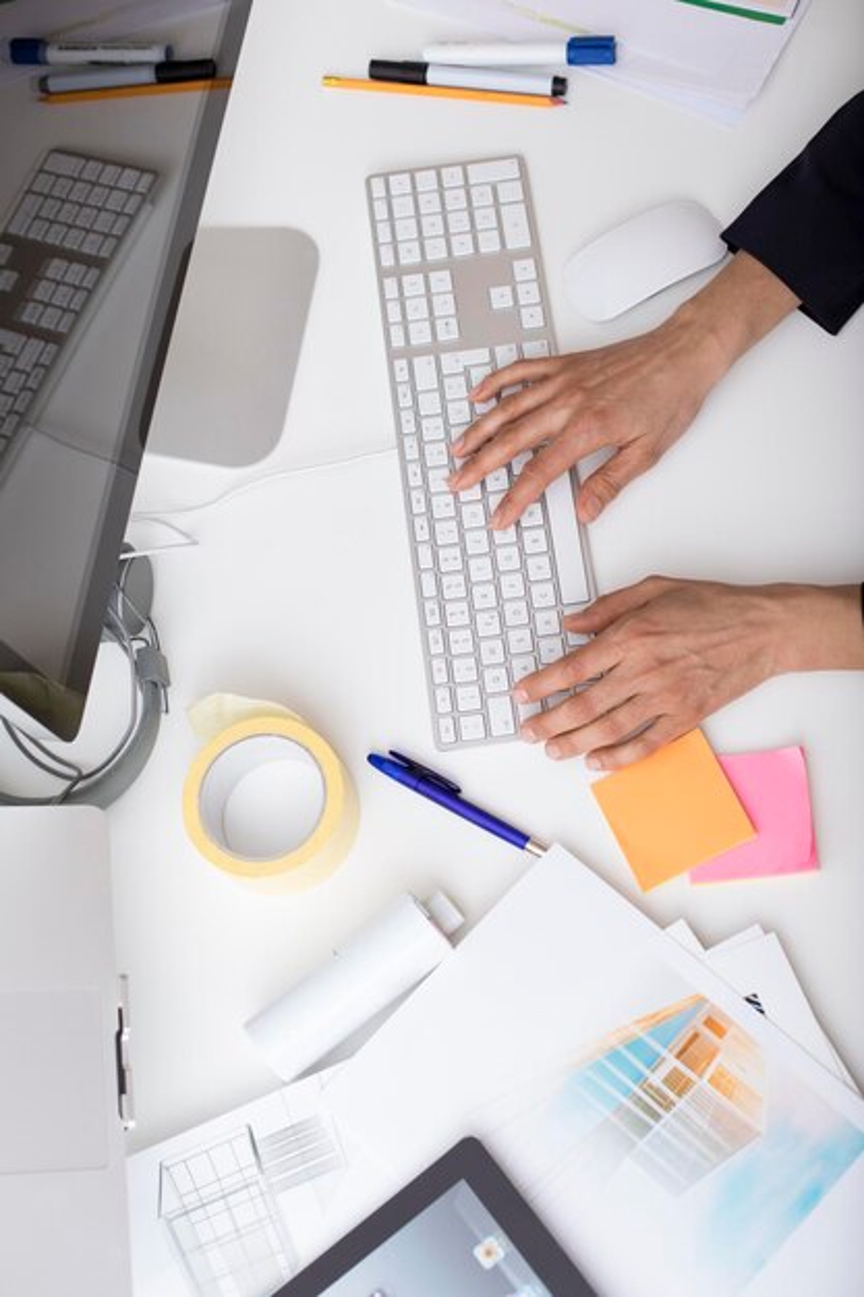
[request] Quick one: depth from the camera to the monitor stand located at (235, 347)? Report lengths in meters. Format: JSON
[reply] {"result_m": 1.51}
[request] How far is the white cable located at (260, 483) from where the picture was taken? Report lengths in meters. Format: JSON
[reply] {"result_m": 1.48}
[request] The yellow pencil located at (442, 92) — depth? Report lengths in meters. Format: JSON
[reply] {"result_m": 1.58}
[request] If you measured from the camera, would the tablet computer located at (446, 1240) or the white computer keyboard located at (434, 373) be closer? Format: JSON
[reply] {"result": "tablet computer"}
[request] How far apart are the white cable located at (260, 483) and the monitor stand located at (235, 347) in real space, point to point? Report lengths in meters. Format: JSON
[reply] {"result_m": 0.11}
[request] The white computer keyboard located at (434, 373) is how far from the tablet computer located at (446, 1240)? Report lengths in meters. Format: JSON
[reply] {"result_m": 0.62}
